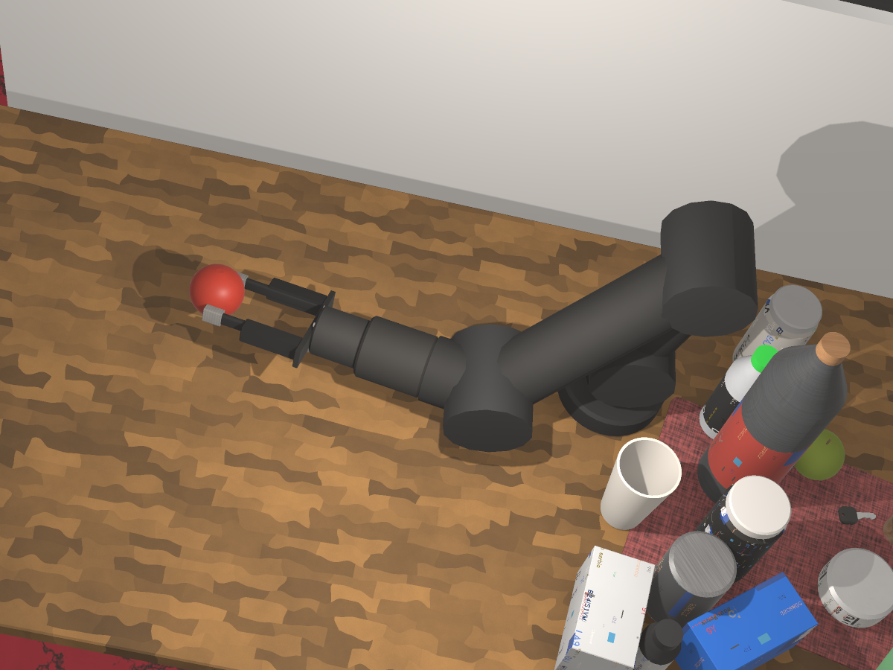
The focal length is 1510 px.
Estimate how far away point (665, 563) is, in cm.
159.4
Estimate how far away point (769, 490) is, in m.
1.605
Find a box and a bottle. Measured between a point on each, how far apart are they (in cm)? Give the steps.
Box: pixel (606, 613), depth ≈ 157.3 cm
Bottle: pixel (778, 415), depth ≈ 156.5 cm
Gap in the image plane ≈ 27.2 cm
Depth gap = 157.3 − 156.5 = 0.8 cm
Straight-line distance = √(gap in the image plane² + depth gap²) = √(27.2² + 0.8²) = 27.2 cm
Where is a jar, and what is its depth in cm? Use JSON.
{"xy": [783, 321], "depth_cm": 172.6}
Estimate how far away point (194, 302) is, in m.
1.658
